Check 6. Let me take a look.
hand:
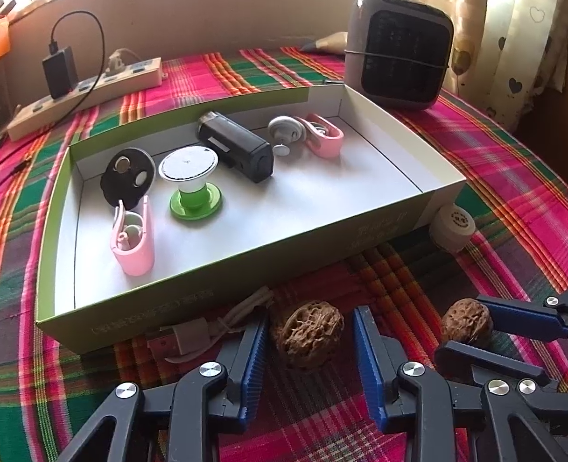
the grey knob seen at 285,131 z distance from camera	0.205 meters
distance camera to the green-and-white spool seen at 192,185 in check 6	0.151 meters
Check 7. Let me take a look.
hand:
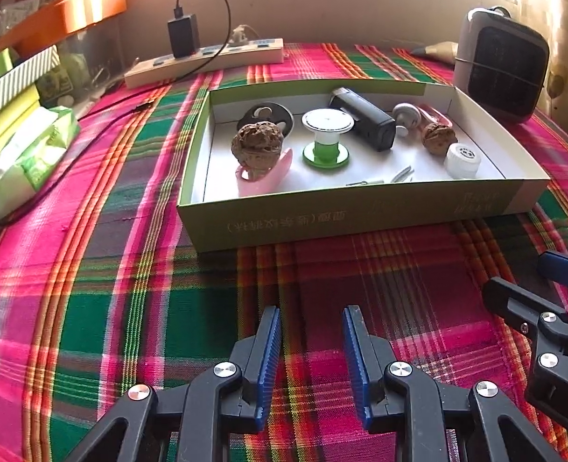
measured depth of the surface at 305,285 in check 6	0.141 meters
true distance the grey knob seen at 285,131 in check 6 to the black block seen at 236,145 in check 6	0.047 meters
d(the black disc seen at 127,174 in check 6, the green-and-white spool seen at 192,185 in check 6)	0.055 meters
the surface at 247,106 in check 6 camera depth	0.214 meters
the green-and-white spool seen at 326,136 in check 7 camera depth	0.178 meters
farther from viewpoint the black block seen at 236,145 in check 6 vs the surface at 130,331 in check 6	the black block seen at 236,145 in check 6
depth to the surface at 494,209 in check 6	0.190 meters
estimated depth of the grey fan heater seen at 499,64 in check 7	0.210 meters
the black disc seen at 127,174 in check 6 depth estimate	0.165 meters
